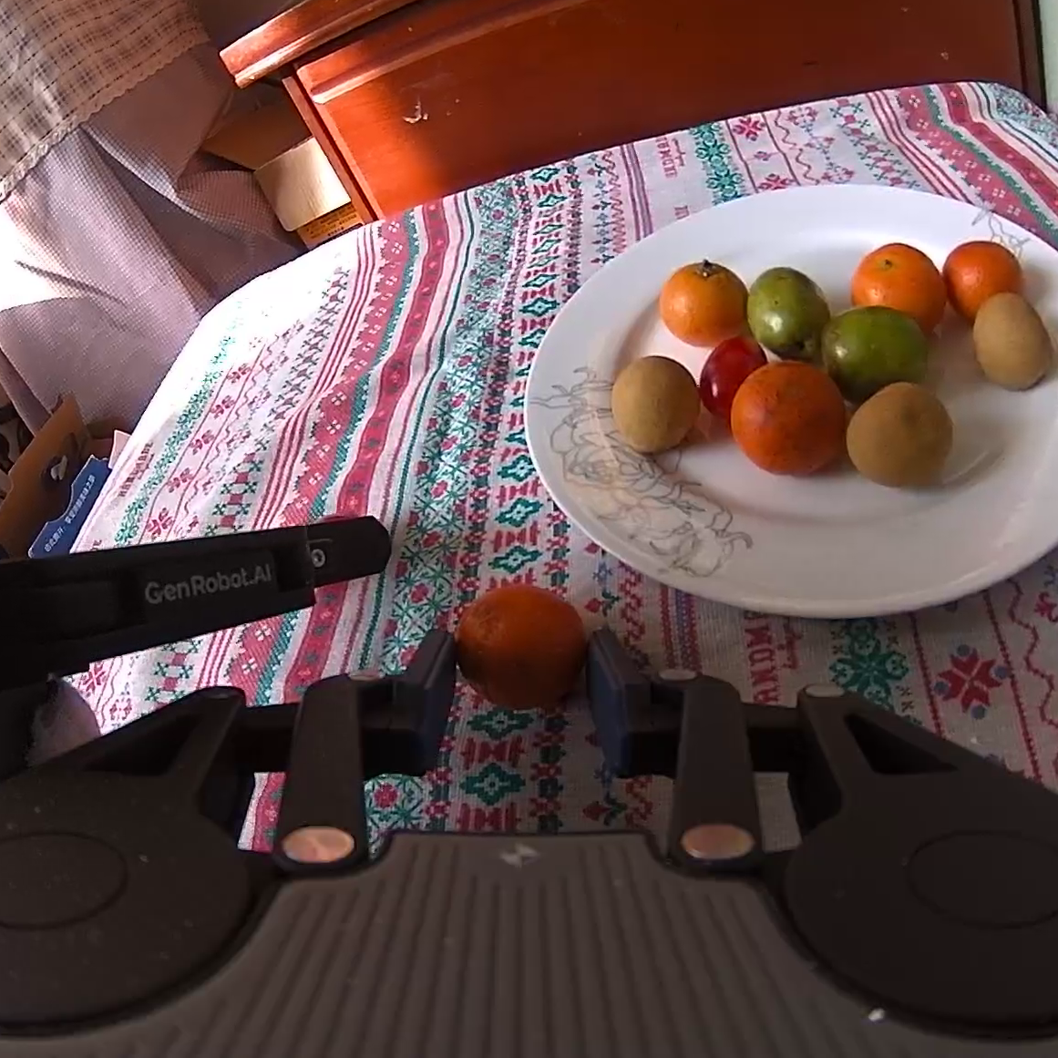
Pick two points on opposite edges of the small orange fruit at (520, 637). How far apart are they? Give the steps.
Real size ≈ 2.7 cm
Edges: (519, 582), (522, 709)
Apparent size = √((522 - 519)² + (709 - 582)²) = 127 px
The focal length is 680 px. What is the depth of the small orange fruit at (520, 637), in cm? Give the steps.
Distance from the camera = focal length × real size / apparent size = 680 × 2.7 / 127 = 14.5 cm
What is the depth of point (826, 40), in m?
0.28
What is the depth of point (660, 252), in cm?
26.0
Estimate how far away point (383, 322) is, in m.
0.34
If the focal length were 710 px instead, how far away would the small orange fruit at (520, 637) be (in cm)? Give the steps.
Distance from the camera = focal length × real size / apparent size = 710 × 2.7 / 127 = 15.1 cm
